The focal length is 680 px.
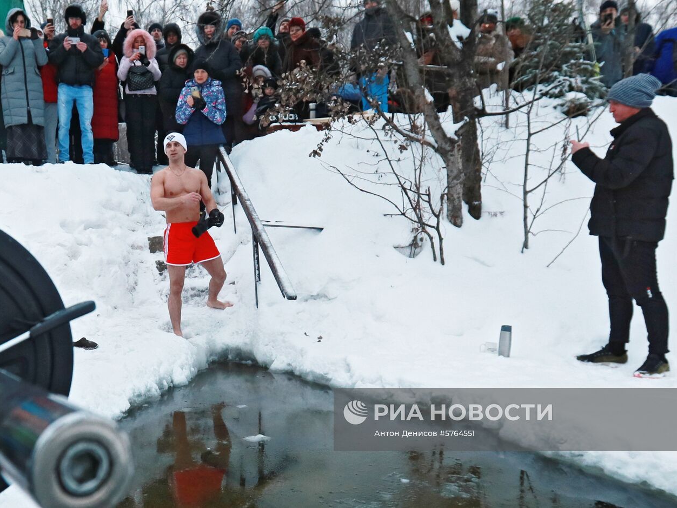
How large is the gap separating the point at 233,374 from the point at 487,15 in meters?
4.65

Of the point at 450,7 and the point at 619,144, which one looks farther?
the point at 450,7

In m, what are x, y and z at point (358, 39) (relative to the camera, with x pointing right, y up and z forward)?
(0.26, 2.79, 8.80)

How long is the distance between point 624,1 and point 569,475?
9.35 metres

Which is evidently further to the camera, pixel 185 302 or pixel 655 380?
pixel 185 302

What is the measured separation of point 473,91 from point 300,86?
6.23ft

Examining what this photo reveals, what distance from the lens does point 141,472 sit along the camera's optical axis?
3.78m

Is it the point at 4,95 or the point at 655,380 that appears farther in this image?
the point at 4,95

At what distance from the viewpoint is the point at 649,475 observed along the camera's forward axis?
3.58 m

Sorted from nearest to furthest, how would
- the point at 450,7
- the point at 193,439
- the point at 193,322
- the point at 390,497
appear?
the point at 390,497, the point at 193,439, the point at 193,322, the point at 450,7

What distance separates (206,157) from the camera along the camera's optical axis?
832cm

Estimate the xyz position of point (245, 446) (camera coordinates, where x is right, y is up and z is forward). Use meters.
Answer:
(-0.57, -1.18, 4.13)

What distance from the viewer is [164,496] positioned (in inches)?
136

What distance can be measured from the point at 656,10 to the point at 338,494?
9.56 metres

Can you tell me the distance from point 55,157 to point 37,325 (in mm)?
7576

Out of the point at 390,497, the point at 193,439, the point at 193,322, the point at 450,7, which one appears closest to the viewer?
the point at 390,497

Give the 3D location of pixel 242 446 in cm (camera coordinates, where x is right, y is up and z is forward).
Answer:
(-59, -118, 412)

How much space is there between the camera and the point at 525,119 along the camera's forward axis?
9300 mm

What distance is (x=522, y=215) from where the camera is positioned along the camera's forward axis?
769 centimetres

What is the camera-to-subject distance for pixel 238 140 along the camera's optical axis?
30.8ft

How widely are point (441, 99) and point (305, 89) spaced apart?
3.19 m

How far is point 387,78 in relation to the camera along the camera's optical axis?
894 cm

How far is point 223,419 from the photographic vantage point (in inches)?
181
